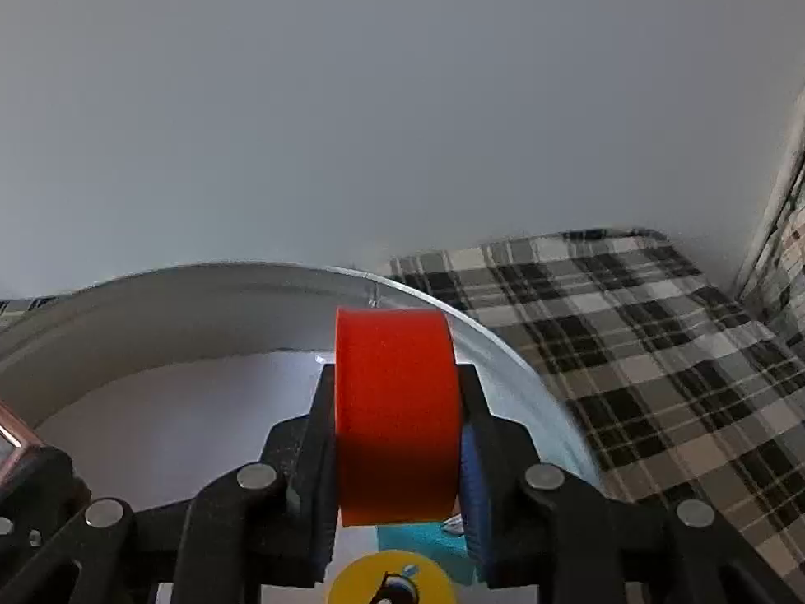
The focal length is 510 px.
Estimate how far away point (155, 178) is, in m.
0.31
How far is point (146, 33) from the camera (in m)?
0.26
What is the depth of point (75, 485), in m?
0.12
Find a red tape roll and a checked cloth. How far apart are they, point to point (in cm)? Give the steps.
Red tape roll: at (395, 371), depth ≈ 10.0 cm
Checked cloth: at (683, 397), depth ≈ 23.9 cm
Difference in the image plane ≈ 17.0 cm
Depth difference = 23.9 − 10.0 = 13.9 cm
Total distance = √(difference in the image plane² + depth difference²) = √(17.0² + 13.9²) = 22.0 cm
